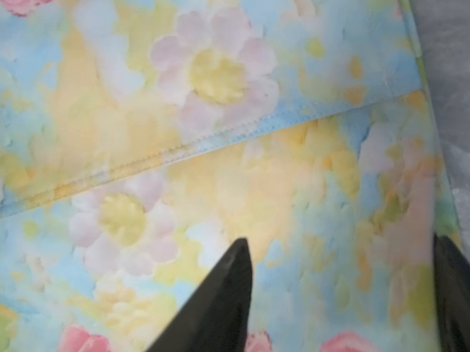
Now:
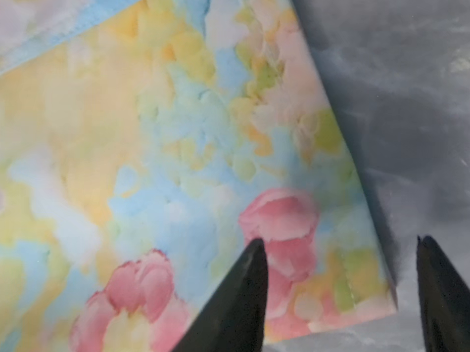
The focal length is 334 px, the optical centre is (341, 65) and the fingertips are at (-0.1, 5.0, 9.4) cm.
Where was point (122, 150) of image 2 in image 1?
[277, 228]
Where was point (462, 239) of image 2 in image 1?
out of view
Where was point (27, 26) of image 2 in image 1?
[215, 124]
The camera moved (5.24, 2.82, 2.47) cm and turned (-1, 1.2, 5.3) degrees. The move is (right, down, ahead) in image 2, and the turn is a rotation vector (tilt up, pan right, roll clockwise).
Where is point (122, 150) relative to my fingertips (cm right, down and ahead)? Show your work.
In image 1: (277, 228)
Lens distortion: small
Without the rotation = (277, 228) rotated by (1, -1.2, -5.3) degrees = (285, 227)
Disparity in x = 285 − 122 = 163 px
Pixels from centre = 285 − 341 = -56 px
Depth = (focal length × move right − pixels from centre × move ahead) ÷ disparity = (334 × 5.24 − (-56) × 2.47) ÷ 163 = (1750.16 − (-138.32)) ÷ 163 = 1888.48 ÷ 163 = 11.6 cm
Right of the camera ≈ -7.6 cm
Down from the camera ≈ 2.8 cm
Offset = (right, down, depth) − fingertips = (-7.6, 2.8, 11.6) − (-0.1, 5.0, 9.4) = (-7.5, -2.2, 2.2) cm
Between the fingers? no
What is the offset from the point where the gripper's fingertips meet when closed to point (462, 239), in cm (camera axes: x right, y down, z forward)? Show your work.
In image 1: out of view, so can't triangulate
Depth ≈ 10.6 cm
Right of the camera ≈ 3.9 cm
Down from the camera ≈ 5.2 cm
Offset = (right, down, depth) − fingertips = (3.9, 5.2, 10.6) − (-0.1, 5.0, 9.4) = (4.0, 0.2, 1.2) cm
Between the fingers? maybe
